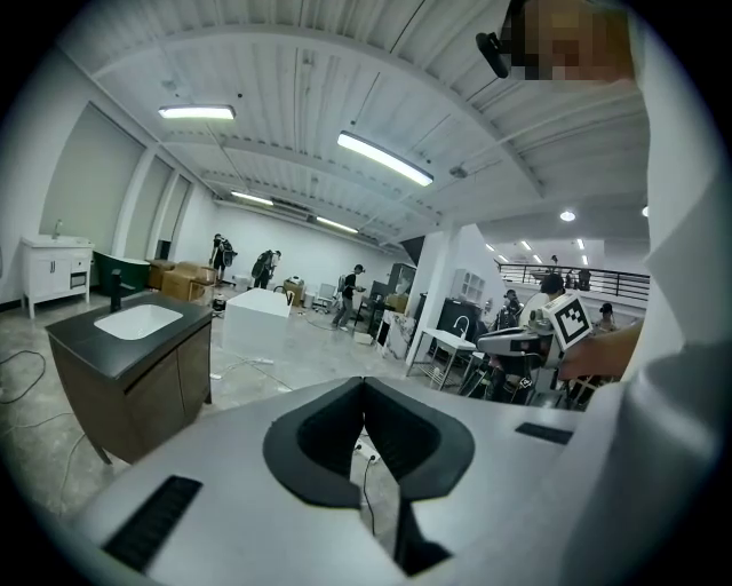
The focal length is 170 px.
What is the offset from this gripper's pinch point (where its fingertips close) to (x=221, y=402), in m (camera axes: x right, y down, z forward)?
(-1.088, 0.780, 0.877)

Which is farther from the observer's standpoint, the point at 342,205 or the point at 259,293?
the point at 342,205

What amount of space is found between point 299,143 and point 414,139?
1672 mm

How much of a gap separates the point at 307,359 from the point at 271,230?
4353mm

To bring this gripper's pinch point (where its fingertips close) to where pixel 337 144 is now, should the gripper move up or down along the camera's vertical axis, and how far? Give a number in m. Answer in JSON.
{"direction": "up", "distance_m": 2.131}

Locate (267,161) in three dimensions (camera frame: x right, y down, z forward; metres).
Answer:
(-1.800, -2.543, 2.586)

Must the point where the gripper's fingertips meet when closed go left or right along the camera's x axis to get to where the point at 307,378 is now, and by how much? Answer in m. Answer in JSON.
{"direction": "left", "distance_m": 0.608}

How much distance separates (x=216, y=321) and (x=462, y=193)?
4.334 m

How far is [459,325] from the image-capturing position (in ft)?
8.494

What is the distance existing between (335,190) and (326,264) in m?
2.389

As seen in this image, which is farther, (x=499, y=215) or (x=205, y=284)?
(x=205, y=284)

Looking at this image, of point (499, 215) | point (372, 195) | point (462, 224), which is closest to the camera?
point (499, 215)

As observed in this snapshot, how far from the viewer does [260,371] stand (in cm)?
157.3

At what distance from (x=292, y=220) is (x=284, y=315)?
389.6 centimetres

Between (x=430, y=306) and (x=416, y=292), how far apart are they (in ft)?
3.266

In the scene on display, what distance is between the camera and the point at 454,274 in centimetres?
409.2

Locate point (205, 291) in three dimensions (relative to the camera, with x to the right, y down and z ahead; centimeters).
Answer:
(-316.8, -6.8, 281.5)

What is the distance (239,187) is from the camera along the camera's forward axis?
3.440m

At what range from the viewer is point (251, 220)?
4576 millimetres

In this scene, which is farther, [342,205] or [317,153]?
[342,205]

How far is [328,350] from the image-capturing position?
2664 mm

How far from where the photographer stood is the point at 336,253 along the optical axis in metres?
5.369

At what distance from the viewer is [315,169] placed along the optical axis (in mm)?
2347

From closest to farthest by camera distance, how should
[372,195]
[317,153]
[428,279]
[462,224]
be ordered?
[317,153] → [462,224] → [372,195] → [428,279]

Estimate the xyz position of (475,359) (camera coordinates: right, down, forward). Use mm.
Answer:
(1255, 721, 1639)

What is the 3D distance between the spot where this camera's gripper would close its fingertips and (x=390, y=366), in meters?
2.844

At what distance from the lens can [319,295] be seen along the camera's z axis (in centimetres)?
506.8
